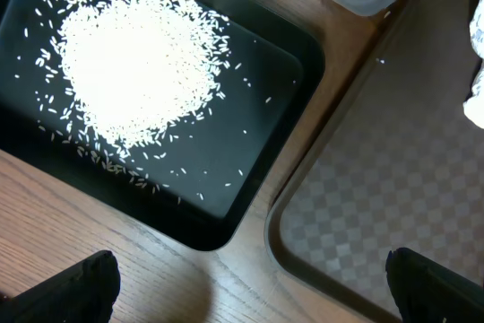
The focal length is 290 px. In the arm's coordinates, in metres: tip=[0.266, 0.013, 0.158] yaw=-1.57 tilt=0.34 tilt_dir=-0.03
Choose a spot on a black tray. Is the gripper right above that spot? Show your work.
Black tray: pixel (277, 50)
Going straight down, the gripper lands at: (248, 178)
Error right in the picture: about 0.024 m
Error up in the picture: about 0.110 m
Picture right, in the arm's axes = (cos(yaw), sin(yaw)) = (cos(-1.57), sin(-1.57)) = (0.001, -1.000)
Picture up, in the arm's axes = (-sin(yaw), cos(yaw)) = (1.000, 0.001)
Move = error right * picture right + error up * picture up = 0.024 * (0.001, -1.000) + 0.110 * (1.000, 0.001) = (0.110, -0.024) m
Target = tip + move = (0.266, 0.013) + (0.110, -0.024) = (0.376, -0.011) m
Length of the move = sqrt(0.110^2 + (-0.024)^2) = 0.113 m
Lined up (within 0.02 m)? 0.113 >= 0.02, so no
